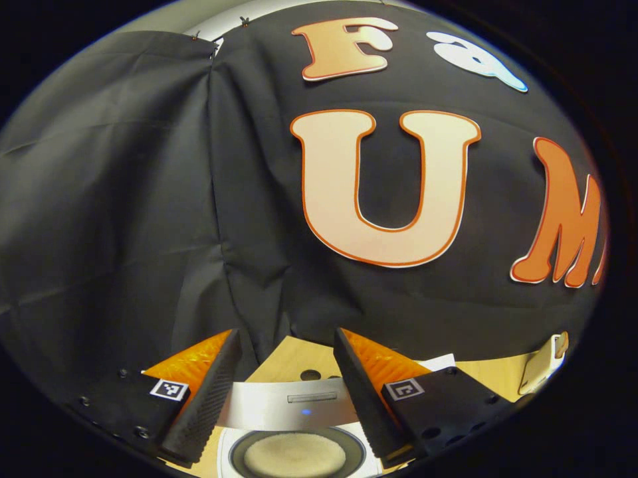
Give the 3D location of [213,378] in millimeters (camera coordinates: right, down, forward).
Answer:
(-48, 78, 73)

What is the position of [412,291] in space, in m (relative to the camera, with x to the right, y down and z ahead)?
(0.187, 0.114, 0.381)

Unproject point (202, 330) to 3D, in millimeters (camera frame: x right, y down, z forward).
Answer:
(-334, 312, 503)

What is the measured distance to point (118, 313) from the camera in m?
0.30

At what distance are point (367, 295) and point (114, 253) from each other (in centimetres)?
56.8

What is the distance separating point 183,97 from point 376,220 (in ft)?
2.13

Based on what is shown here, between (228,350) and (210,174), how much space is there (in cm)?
56.1

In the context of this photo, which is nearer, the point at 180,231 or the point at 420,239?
the point at 420,239

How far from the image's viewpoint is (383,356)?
0.10 metres

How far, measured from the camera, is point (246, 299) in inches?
23.57

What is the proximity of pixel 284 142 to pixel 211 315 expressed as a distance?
568 mm

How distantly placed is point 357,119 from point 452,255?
32.3 cm

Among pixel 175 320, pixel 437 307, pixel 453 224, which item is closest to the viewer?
pixel 453 224

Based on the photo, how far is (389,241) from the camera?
370 mm

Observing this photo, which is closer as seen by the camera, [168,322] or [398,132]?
[398,132]

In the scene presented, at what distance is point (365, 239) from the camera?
39.1cm

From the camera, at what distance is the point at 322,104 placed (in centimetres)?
35.3

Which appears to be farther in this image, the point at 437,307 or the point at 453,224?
the point at 437,307

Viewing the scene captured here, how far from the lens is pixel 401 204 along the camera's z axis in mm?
353

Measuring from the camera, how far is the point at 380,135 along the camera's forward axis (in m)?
0.33

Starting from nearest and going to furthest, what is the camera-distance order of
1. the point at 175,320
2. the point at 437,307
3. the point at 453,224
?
the point at 453,224, the point at 437,307, the point at 175,320

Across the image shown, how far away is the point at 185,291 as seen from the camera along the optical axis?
47.6 centimetres

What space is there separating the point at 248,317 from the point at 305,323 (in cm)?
20.1
